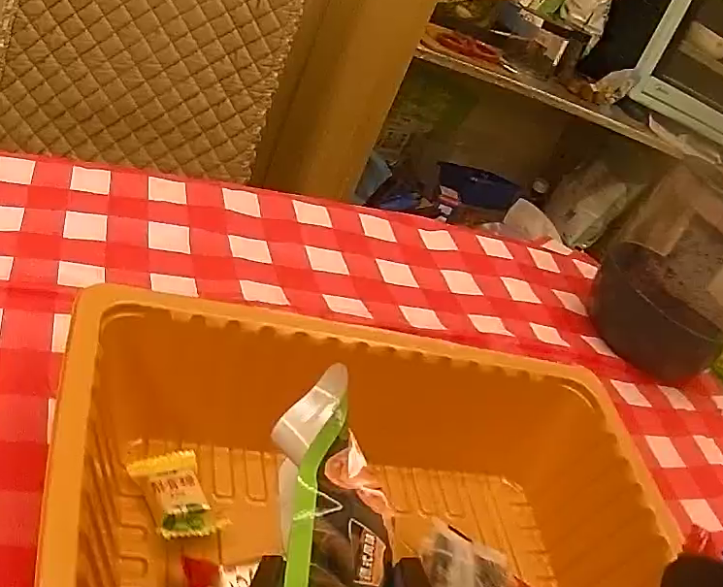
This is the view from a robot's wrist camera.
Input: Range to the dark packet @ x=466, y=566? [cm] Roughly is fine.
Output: Close to 30 centimeters.
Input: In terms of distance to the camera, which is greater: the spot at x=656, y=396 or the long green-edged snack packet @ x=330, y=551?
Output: The spot at x=656, y=396 is the more distant one.
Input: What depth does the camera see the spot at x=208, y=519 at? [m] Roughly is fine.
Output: 0.29 meters from the camera.
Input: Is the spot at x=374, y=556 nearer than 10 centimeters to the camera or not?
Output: No
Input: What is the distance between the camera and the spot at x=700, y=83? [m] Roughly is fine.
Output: I'd say 1.15 meters.
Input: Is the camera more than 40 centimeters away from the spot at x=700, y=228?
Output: Yes
